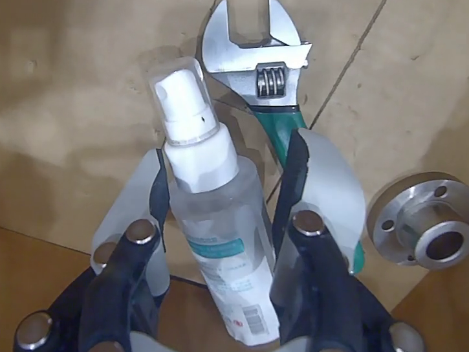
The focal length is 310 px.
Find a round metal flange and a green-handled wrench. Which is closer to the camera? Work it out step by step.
Round metal flange: at (427, 214), depth ≈ 17.1 cm
Green-handled wrench: at (262, 72), depth ≈ 13.9 cm
Compare the depths: 13.9 < 17.1
Closer to the camera: green-handled wrench
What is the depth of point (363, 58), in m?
0.145
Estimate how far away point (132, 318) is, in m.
0.072
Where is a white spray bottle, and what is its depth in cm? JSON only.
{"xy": [217, 200], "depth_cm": 12.1}
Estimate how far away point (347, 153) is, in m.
0.166
